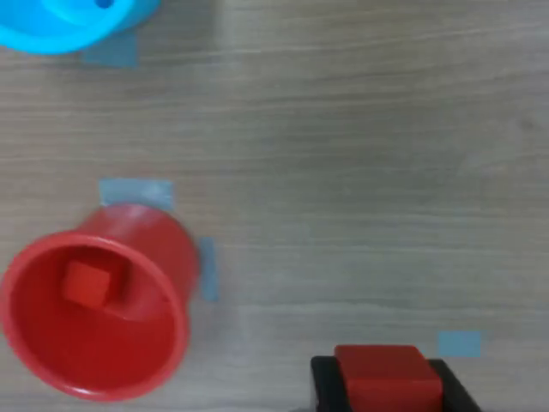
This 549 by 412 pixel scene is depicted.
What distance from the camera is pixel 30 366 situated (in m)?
0.28

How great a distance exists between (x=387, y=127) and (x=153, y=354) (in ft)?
0.60

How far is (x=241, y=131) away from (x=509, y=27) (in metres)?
0.15

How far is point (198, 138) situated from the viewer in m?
0.30

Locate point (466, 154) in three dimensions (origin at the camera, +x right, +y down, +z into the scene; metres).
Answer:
(0.109, -0.030, 0.298)

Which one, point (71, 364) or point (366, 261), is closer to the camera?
point (71, 364)

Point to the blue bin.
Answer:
[51, 30]

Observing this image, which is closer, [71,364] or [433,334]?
[71,364]

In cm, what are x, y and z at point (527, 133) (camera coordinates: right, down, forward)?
(14.0, -4.1, 29.2)

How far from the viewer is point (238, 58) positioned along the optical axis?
11.36 inches

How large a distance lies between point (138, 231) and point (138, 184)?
4.9 cm

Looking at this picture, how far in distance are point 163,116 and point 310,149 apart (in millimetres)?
87

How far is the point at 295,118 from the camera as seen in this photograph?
0.30m

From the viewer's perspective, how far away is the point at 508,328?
1.088 ft

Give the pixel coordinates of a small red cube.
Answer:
(389, 376)

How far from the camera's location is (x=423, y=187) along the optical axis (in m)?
0.30

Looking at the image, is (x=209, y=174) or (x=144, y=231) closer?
(x=144, y=231)

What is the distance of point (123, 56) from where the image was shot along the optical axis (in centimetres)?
29.2

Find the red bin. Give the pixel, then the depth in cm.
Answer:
[163,250], 27.5 cm

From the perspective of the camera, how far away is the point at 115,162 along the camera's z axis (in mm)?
313
